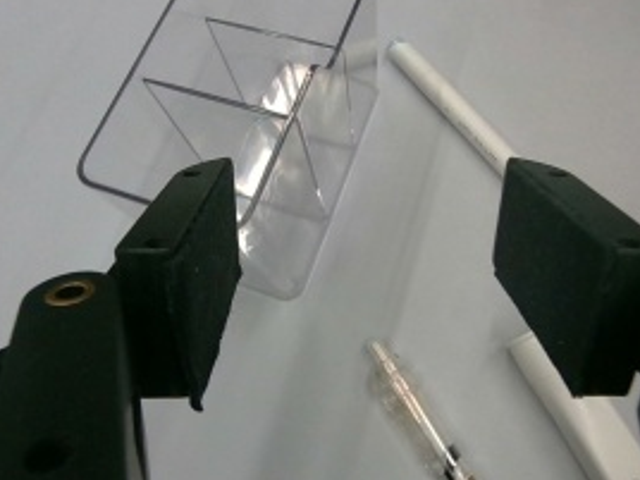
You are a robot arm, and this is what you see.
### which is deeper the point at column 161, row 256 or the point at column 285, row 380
The point at column 285, row 380.

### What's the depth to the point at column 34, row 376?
~2.4 inches.

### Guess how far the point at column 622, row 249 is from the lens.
~2.8 inches.

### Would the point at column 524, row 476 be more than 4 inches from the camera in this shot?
Yes.

